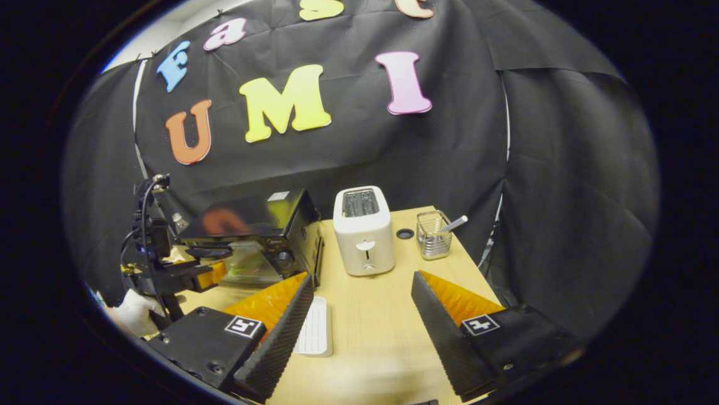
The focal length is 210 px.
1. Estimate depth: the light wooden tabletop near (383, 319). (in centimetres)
Maybe 32.5 centimetres.
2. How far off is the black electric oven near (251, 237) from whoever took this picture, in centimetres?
Approximately 33.4 centimetres.
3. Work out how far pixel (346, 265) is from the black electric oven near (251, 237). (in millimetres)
Somewhere around 217 millimetres.
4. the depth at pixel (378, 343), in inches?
Depth: 10.8 inches.
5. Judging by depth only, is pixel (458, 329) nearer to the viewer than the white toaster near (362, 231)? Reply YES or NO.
YES
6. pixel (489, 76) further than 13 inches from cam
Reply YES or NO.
YES
